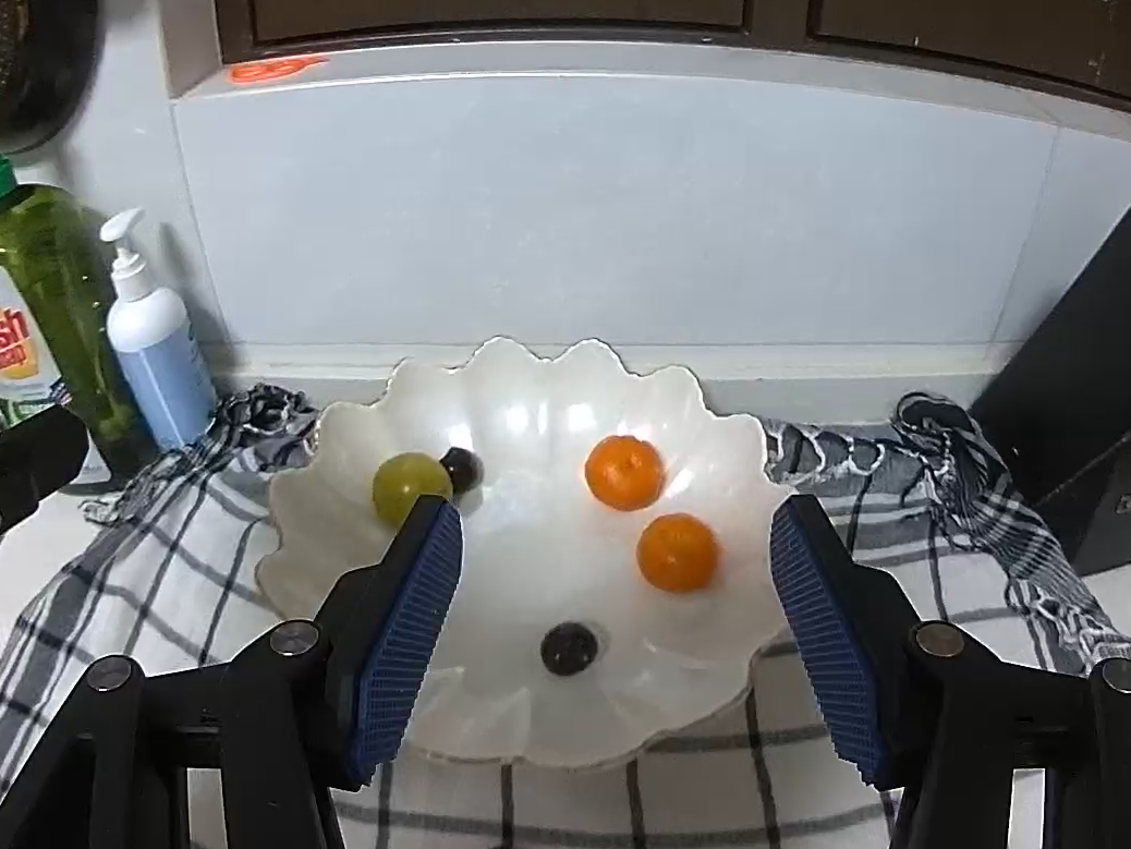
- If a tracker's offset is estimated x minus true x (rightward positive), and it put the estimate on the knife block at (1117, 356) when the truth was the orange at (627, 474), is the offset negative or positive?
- positive
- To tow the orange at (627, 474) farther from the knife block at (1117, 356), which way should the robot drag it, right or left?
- left
